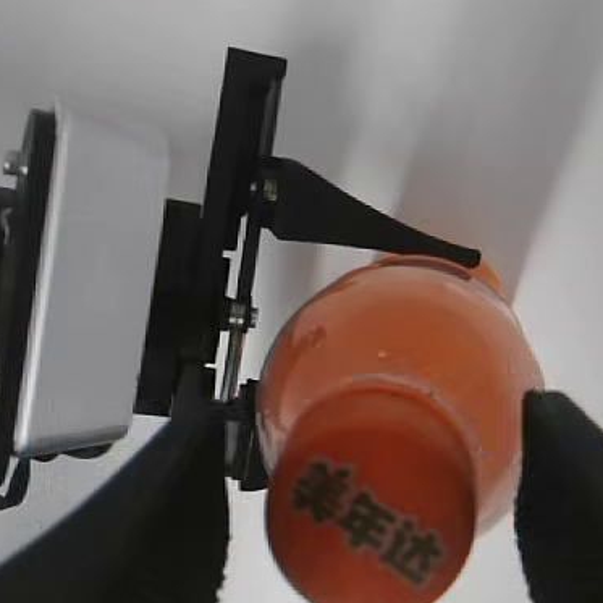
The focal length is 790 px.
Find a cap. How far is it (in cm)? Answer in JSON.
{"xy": [372, 482], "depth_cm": 10.7}
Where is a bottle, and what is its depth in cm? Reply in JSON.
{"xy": [404, 479], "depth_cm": 10.8}
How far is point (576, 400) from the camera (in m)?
0.335
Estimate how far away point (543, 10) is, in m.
0.318
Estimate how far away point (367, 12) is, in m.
0.326
